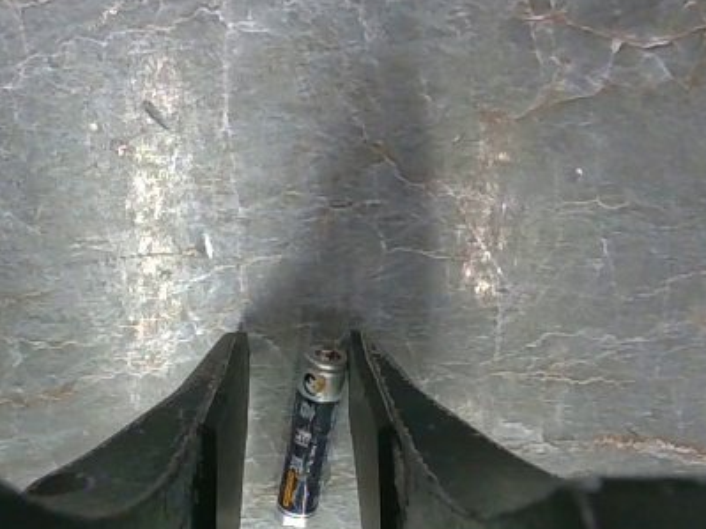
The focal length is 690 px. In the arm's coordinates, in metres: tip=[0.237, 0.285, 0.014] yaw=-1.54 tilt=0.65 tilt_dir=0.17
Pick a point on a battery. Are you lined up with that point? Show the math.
Battery: at (319, 388)
Where the gripper would land, going straight down: (297, 344)
Error right in the picture ≈ 0.005 m
Error up in the picture ≈ -0.007 m
Picture right, in the arm's axes = (cos(yaw), sin(yaw)) = (cos(-1.54), sin(-1.54)) = (0.031, -1.000)
Picture up, in the arm's axes = (-sin(yaw), cos(yaw)) = (1.000, 0.031)
Move = error right * picture right + error up * picture up = 0.005 * (0.031, -1.000) + (-0.007) * (1.000, 0.031) = (-0.007, -0.005) m
Target = tip + move = (0.237, 0.285) + (-0.007, -0.005) = (0.230, 0.280) m
Length of the move = sqrt((-0.007)^2 + (-0.005)^2) = 0.009 m
Lined up (within 0.02 m)? 0.009 < 0.02, so yes
